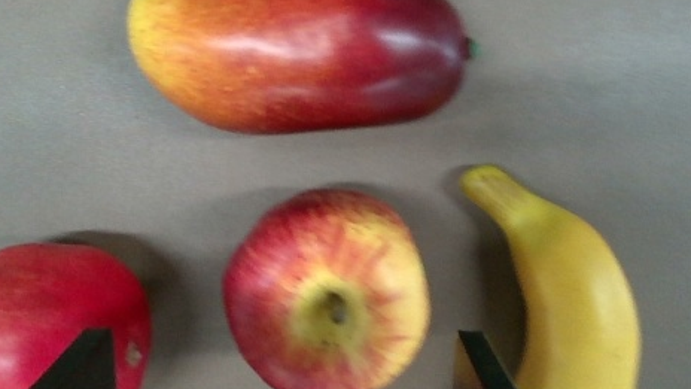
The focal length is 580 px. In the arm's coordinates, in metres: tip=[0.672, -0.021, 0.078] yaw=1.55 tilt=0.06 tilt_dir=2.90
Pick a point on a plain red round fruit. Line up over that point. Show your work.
Plain red round fruit: pixel (20, 334)
Where the gripper would land: (287, 339)
Offset right in the image ≈ -0.083 m
Offset up in the image ≈ 0.004 m
Image right, in the arm's axes = (cos(yaw), sin(yaw)) = (cos(1.55), sin(1.55)) = (0.021, 1.000)
Image up, in the arm's axes = (-sin(yaw), cos(yaw)) = (-1.000, 0.021)
Move = offset right * image right + offset up * image up = -0.083 * (0.021, 1.000) + 0.004 * (-1.000, 0.021) = (-0.006, -0.083) m
Goal = tip + move = (0.672, -0.021) + (-0.006, -0.083) = (0.666, -0.104) m
Length of the move = sqrt((-0.006)^2 + (-0.083)^2) = 0.083 m
Lined up before moving (within 0.02 m)? 0.083 >= 0.02, so no
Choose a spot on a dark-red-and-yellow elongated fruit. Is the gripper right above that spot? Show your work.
Dark-red-and-yellow elongated fruit: pixel (303, 39)
Where the gripper would land: (287, 339)
Offset right in the image ≈ 0.006 m
Offset up in the image ≈ 0.095 m
Image right, in the arm's axes = (cos(yaw), sin(yaw)) = (cos(1.55), sin(1.55)) = (0.021, 1.000)
Image up, in the arm's axes = (-sin(yaw), cos(yaw)) = (-1.000, 0.021)
Move = offset right * image right + offset up * image up = 0.006 * (0.021, 1.000) + 0.095 * (-1.000, 0.021) = (-0.095, 0.008) m
Goal = tip + move = (0.672, -0.021) + (-0.095, 0.008) = (0.577, -0.013) m
Length of the move = sqrt((-0.095)^2 + 0.008^2) = 0.095 m
Lined up (within 0.02 m)? 0.095 >= 0.02, so no
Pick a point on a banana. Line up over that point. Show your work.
Banana: pixel (572, 303)
Where the gripper would land: (287, 339)
Offset right in the image ≈ 0.105 m
Offset up in the image ≈ 0.000 m
Image right, in the arm's axes = (cos(yaw), sin(yaw)) = (cos(1.55), sin(1.55)) = (0.021, 1.000)
Image up, in the arm's axes = (-sin(yaw), cos(yaw)) = (-1.000, 0.021)
Move = offset right * image right + offset up * image up = 0.105 * (0.021, 1.000) + 0.000 * (-1.000, 0.021) = (0.002, 0.105) m
Goal = tip + move = (0.672, -0.021) + (0.002, 0.105) = (0.674, 0.084) m
Length of the move = sqrt(0.002^2 + 0.105^2) = 0.105 m
Lined up before moving (within 0.02 m)? 0.105 >= 0.02, so no
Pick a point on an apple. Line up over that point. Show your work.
Apple: pixel (329, 295)
Where the gripper would land: (287, 339)
Offset right in the image ≈ 0.014 m
Offset up in the image ≈ 0.013 m
Image right, in the arm's axes = (cos(yaw), sin(yaw)) = (cos(1.55), sin(1.55)) = (0.021, 1.000)
Image up, in the arm's axes = (-sin(yaw), cos(yaw)) = (-1.000, 0.021)
Move = offset right * image right + offset up * image up = 0.014 * (0.021, 1.000) + 0.013 * (-1.000, 0.021) = (-0.013, 0.014) m
Goal = tip + move = (0.672, -0.021) + (-0.013, 0.014) = (0.659, -0.007) m
Length of the move = sqrt((-0.013)^2 + 0.014^2) = 0.019 m
Lined up before moving (within 0.02 m)? 0.019 < 0.02, so yes
